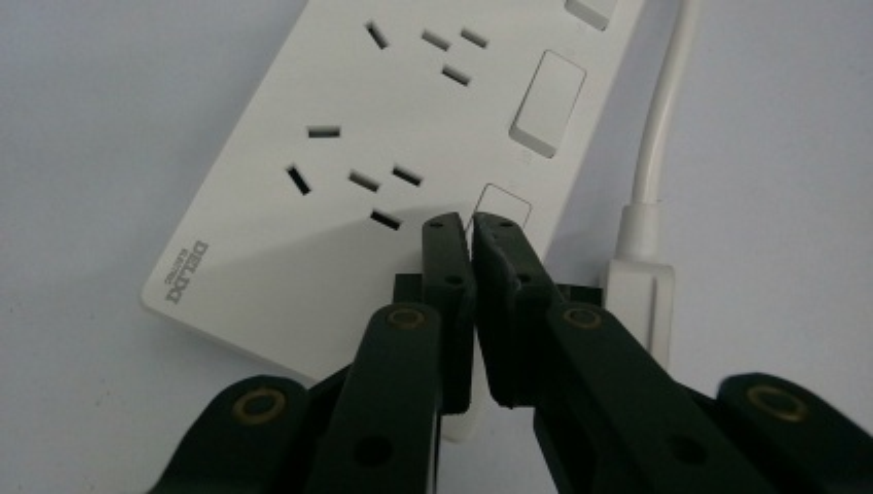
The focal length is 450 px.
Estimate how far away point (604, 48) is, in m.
0.131
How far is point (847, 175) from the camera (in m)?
0.175
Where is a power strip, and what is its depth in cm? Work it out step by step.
Position in the image: (423, 114)
Endpoints: (266, 79), (549, 242)
Size in the image = sqrt((549 - 266)**2 + (242 - 79)**2) = 327 px
Actual size ~ 8.4 cm
Depth = focal length * actual size / size in the image = 450 * 8.4 / 327 = 11.6 cm
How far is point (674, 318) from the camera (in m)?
0.154
